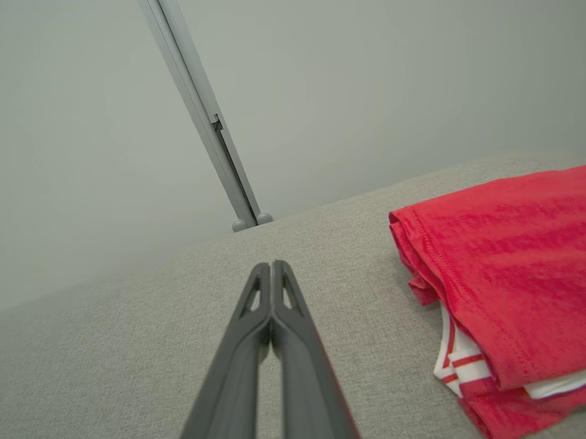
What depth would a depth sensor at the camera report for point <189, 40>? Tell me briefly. Roughly 24.6 inches.
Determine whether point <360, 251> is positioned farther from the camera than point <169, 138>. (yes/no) No.
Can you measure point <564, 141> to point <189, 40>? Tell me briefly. roughly 34.9 inches
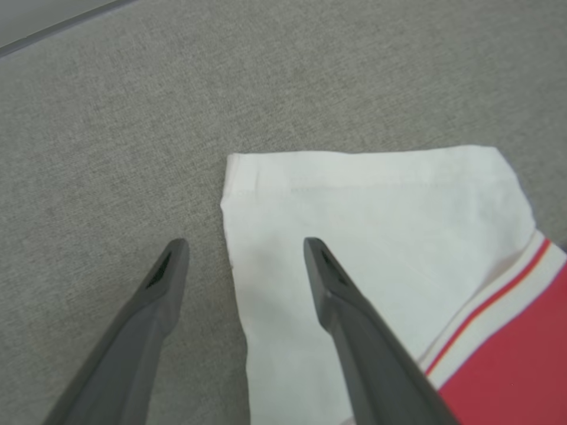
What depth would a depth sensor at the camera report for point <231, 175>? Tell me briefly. Roughly 5.3 inches.
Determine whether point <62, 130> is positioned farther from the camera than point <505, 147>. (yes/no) No.
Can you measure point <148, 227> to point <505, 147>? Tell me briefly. roughly 7.8 inches
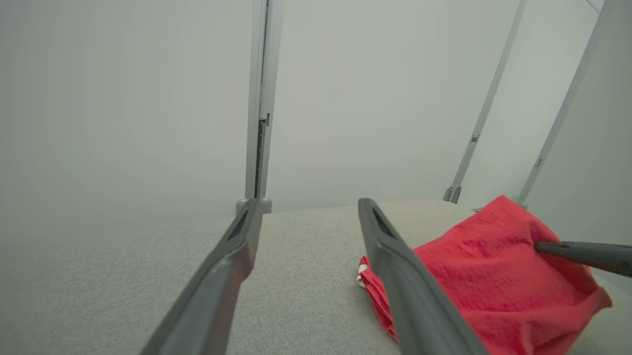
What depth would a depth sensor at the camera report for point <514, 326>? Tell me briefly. Roughly 8.3 inches.
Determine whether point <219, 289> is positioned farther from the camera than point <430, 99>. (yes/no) No.
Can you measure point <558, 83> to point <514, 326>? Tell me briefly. roughly 53.5 inches
